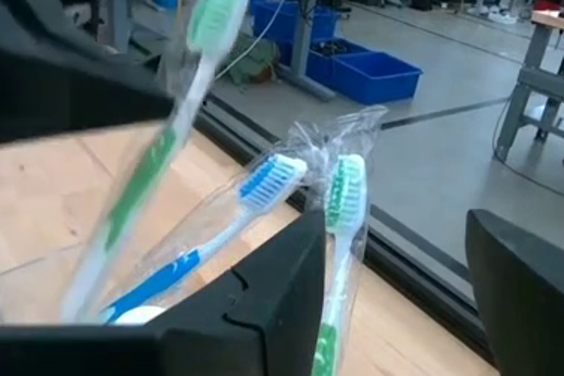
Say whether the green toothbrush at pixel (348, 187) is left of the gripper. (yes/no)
yes
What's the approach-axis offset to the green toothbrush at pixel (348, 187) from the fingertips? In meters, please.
0.070 meters
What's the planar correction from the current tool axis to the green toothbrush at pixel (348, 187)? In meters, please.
0.011 meters left, 0.023 meters down
